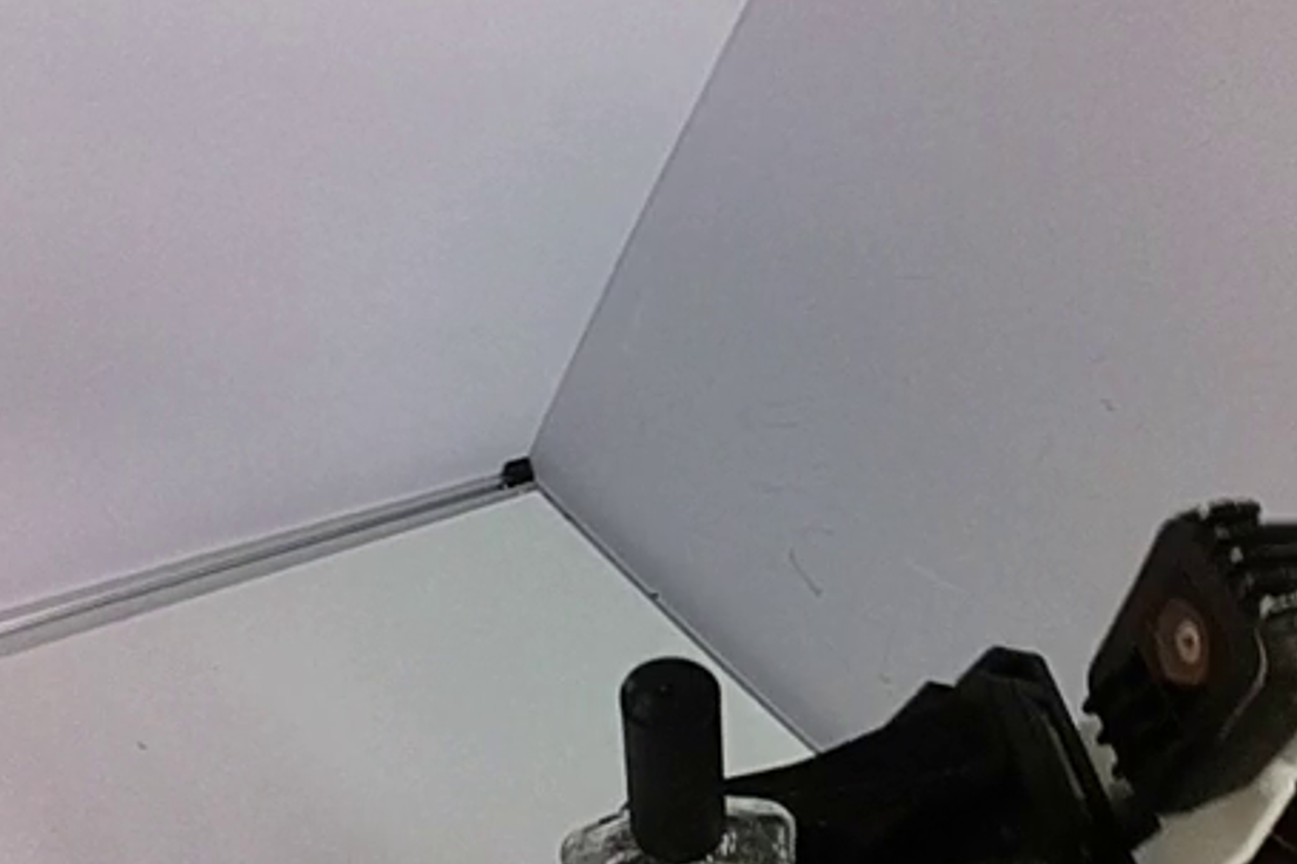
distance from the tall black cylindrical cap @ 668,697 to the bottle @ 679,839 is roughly 2.9 cm
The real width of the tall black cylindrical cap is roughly 1.4 cm.
